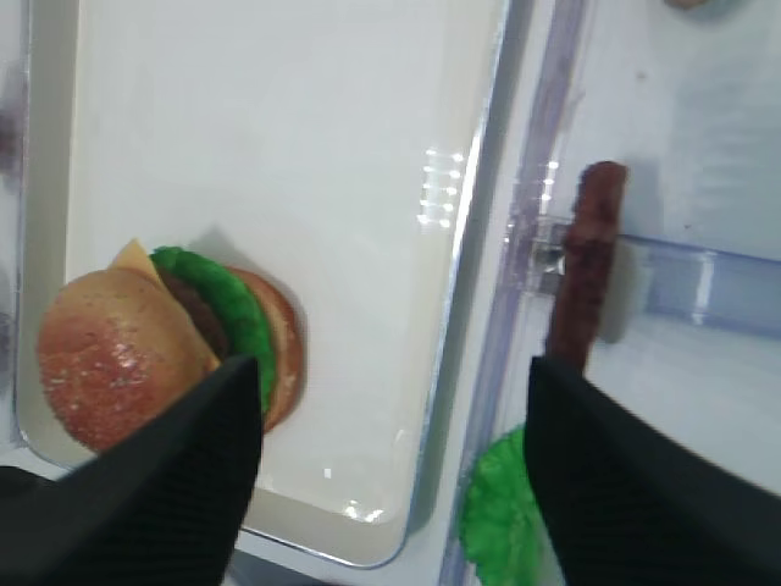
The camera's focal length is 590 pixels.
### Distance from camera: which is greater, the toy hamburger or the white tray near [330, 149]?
the white tray

